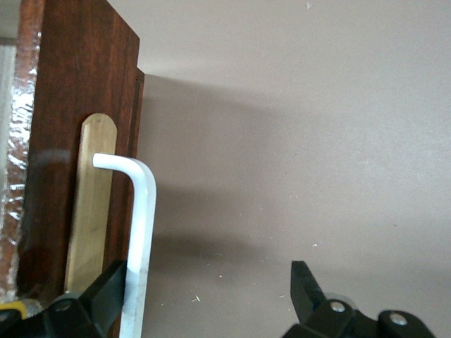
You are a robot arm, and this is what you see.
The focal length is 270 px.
Where's the white handle relative to the claw, left or right?
Confirmed: left.

Where's the pale rounded wooden plate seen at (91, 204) relative to the claw, left or right?
Confirmed: left.

Is the white handle higher or lower than the gripper's aim point in the wrist camera, and by what distance in millimeters?
Nudge it 33 mm up.

How far above or below the gripper's pointing line does the pale rounded wooden plate sit in the in-hand camera in millimeters?
Should be 45 mm up.

